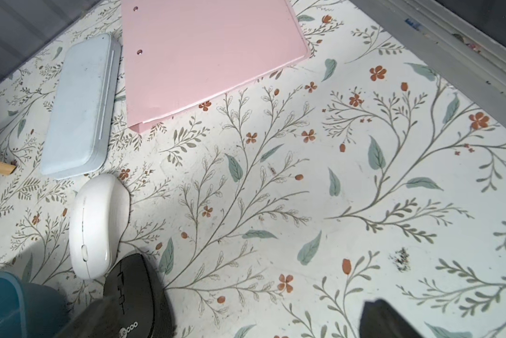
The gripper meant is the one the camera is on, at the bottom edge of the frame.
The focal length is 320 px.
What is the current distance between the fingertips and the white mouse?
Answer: 30.3 centimeters
